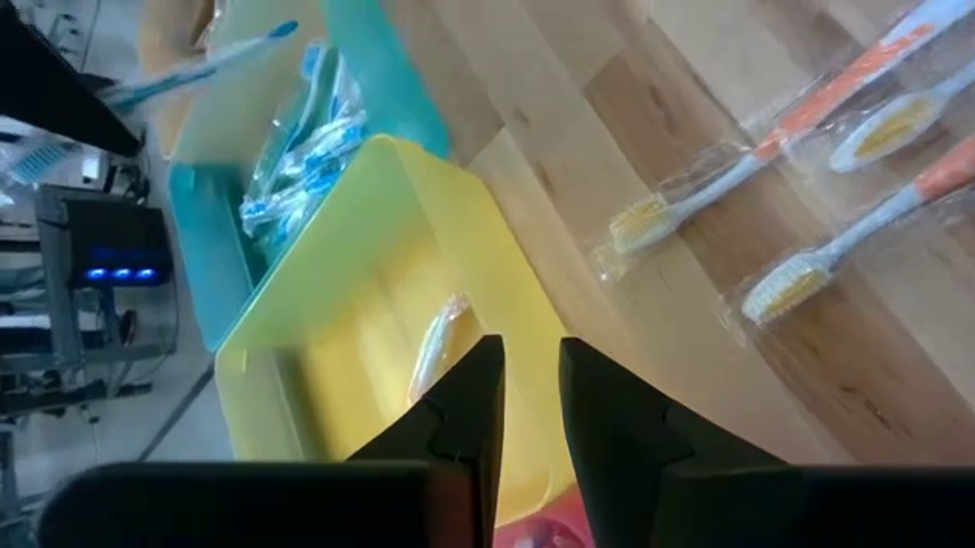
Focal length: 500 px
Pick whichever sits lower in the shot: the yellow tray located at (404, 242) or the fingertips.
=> In the shot, the fingertips appear lower than the yellow tray located at (404, 242).
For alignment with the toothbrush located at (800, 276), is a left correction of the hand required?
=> No.
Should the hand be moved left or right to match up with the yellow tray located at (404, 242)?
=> Left, I think.
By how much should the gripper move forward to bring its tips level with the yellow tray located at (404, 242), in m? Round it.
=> I'd say 0.22 m.
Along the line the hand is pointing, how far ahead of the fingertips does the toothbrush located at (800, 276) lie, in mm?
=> The toothbrush located at (800, 276): 75 mm.
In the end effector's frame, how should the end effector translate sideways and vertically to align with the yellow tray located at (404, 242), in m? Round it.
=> Move the gripper 0.07 m to the left and 0.03 m down.
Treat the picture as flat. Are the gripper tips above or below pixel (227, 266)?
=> The gripper tips appear below pixel (227, 266) in the picture.
